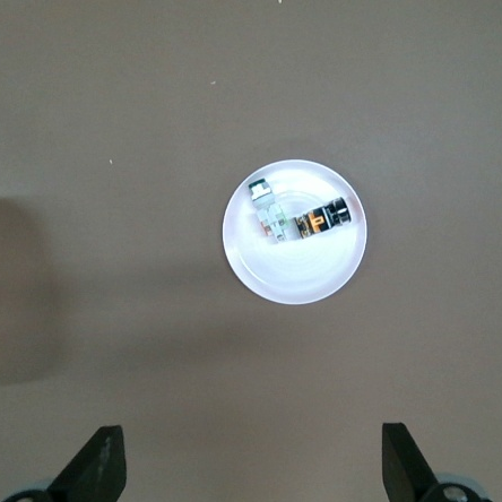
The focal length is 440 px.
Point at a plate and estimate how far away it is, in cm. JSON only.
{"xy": [297, 270], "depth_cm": 58.2}
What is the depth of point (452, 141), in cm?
55.6
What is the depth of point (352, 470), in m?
0.621
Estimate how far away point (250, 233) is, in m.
0.574
